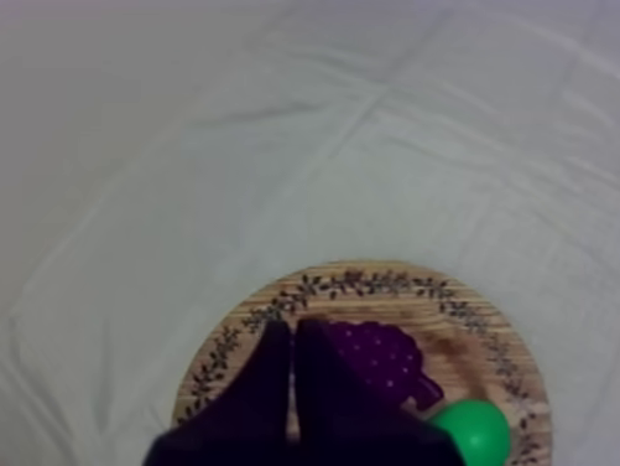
Looking at the spot at pixel (192, 109) and the spot at pixel (350, 295), the one further back is the spot at pixel (192, 109).
The camera is separated from the spot at pixel (214, 181) by 513 mm.
The spot at pixel (57, 304) lies at roughly 470 mm from the camera.
Seen from the camera, the spot at pixel (27, 259) lies at a depth of 483 mm.
Seen from the camera, the spot at pixel (34, 93) lies at a depth of 405 mm.
Taking depth into account, the spot at pixel (27, 259) and the spot at pixel (57, 304) are 69 mm apart.
